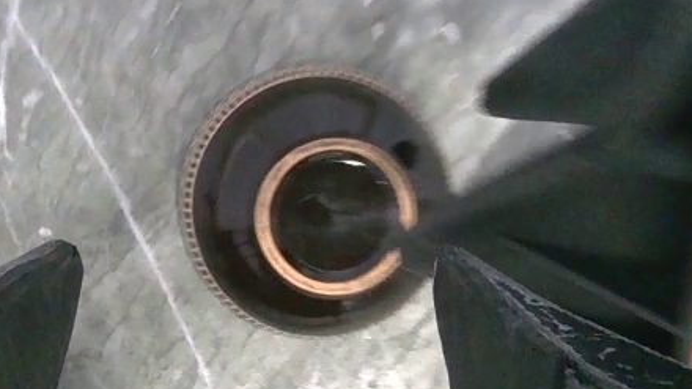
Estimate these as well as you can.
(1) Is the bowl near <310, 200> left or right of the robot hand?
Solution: right
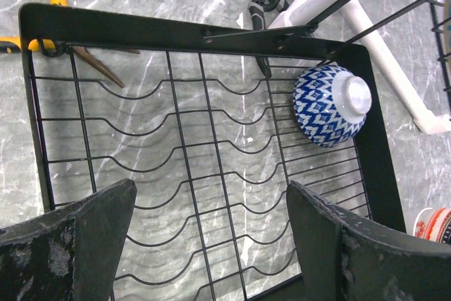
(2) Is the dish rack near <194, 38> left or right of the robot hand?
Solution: left
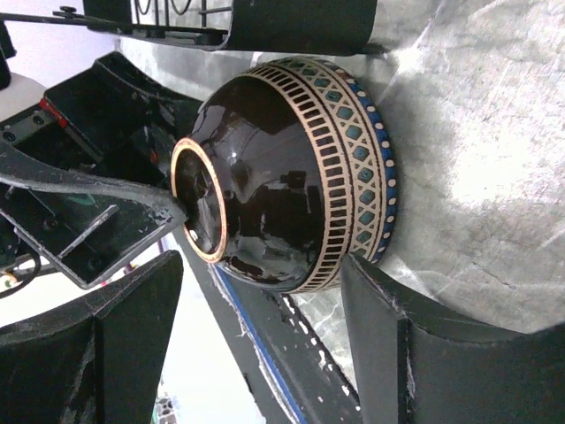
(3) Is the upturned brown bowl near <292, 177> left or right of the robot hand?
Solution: right
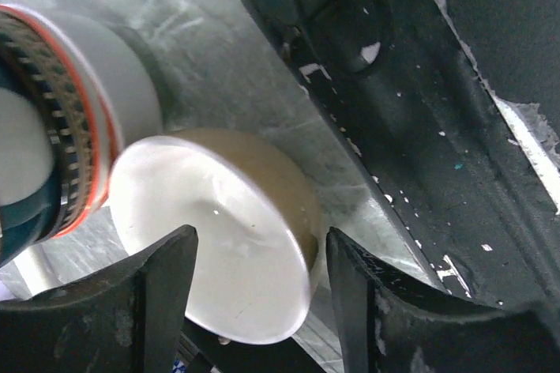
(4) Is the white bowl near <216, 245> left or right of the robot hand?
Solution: left
